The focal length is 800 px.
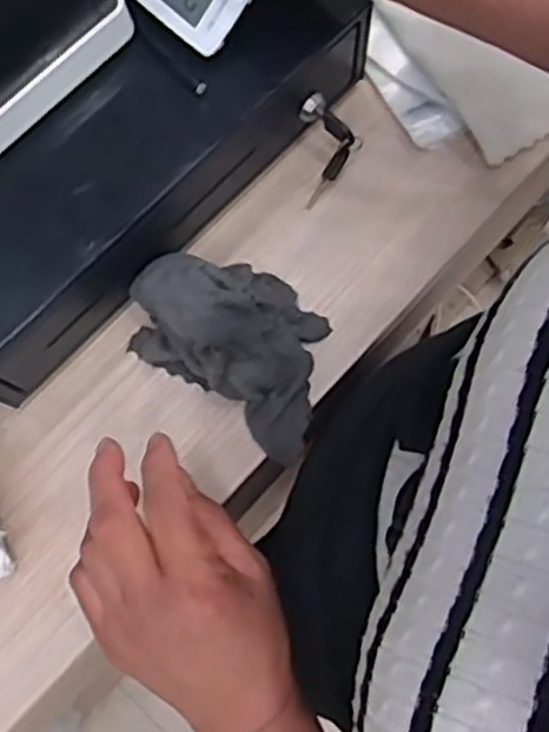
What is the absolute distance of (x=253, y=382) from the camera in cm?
51.4

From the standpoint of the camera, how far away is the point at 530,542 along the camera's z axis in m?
0.26

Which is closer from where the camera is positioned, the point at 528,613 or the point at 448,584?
the point at 528,613

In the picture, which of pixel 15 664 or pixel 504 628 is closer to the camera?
pixel 504 628

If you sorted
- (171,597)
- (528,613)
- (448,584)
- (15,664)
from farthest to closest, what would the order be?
(15,664) → (171,597) → (448,584) → (528,613)

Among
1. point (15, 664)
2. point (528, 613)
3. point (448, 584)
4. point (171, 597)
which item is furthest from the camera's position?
point (15, 664)

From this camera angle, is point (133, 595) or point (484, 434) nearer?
point (484, 434)

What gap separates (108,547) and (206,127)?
0.813ft

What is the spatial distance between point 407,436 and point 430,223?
0.761 ft

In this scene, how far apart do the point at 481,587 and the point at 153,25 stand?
14.90 inches

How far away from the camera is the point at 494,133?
550 millimetres

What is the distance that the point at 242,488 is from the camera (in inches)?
20.91

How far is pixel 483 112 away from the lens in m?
0.55

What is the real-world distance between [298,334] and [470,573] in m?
0.29

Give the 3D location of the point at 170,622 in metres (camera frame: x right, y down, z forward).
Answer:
(-0.045, 0.113, 0.358)

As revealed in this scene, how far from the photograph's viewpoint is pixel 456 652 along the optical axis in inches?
10.13

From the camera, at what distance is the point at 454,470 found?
0.29 metres

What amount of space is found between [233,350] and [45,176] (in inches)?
5.99

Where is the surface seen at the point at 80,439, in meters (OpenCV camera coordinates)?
(-0.127, 0.048, 0.533)

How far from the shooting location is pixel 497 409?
0.29 m

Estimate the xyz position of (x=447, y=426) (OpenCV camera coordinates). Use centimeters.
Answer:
(6.7, 2.3, 31.2)

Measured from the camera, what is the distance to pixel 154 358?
1.762 ft

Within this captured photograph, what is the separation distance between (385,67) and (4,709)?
501mm
